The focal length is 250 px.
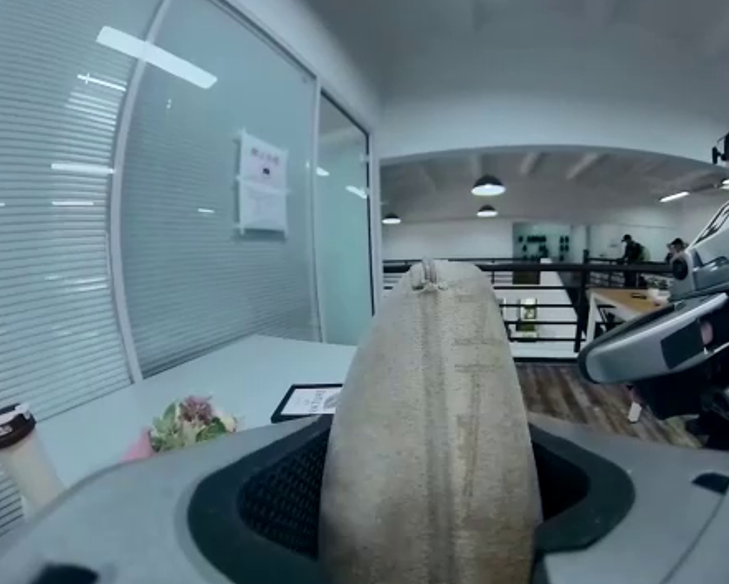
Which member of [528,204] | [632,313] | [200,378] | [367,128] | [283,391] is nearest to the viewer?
[283,391]

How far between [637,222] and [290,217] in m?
5.388

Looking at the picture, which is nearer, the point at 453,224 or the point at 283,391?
the point at 283,391

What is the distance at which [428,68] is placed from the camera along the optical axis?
6.726ft

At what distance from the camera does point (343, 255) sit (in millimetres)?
1975

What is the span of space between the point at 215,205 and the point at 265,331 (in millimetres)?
638

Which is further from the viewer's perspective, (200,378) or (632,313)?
(632,313)

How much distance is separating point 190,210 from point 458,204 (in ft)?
13.634

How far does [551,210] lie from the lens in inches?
136.16

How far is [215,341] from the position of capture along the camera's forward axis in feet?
3.308

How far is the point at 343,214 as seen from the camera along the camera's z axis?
6.439ft

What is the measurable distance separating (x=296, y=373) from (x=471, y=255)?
13.433ft

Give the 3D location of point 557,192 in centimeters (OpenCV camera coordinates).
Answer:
(327.6, -175.7, 335.8)

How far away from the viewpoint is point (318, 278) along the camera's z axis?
5.340 feet

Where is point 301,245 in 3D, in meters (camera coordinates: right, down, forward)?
(-0.382, -0.278, 1.507)

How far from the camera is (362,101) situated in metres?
2.007

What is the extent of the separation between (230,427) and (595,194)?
210.45 inches

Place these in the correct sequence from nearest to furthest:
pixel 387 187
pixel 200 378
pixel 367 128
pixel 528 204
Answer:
pixel 200 378 < pixel 367 128 < pixel 528 204 < pixel 387 187

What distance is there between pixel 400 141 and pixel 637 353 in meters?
2.722

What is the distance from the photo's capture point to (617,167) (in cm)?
268.8

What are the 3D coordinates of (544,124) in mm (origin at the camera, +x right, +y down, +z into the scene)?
(1591, -1568, 1668)

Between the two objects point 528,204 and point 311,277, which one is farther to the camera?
point 528,204

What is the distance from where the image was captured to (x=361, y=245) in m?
2.263
